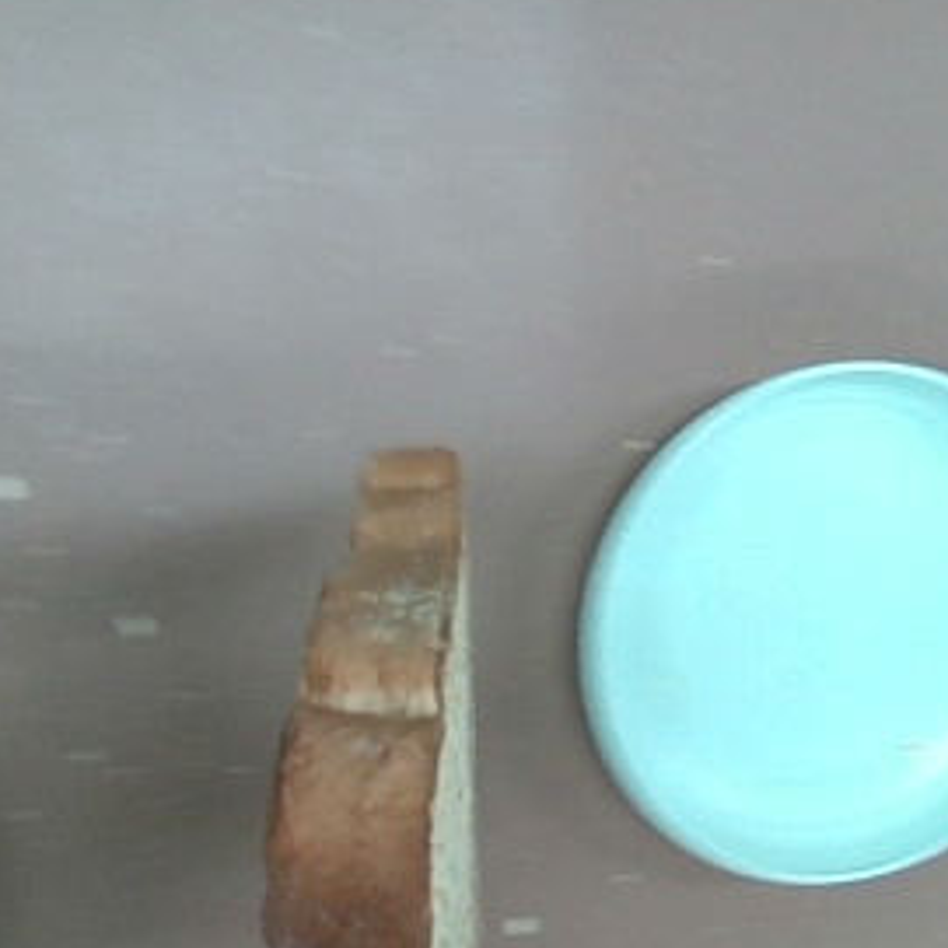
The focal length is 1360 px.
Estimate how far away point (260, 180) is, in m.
0.464
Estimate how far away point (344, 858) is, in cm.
13.3
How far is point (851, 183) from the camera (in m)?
0.499
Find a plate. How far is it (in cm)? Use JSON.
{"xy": [841, 606], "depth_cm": 52.1}
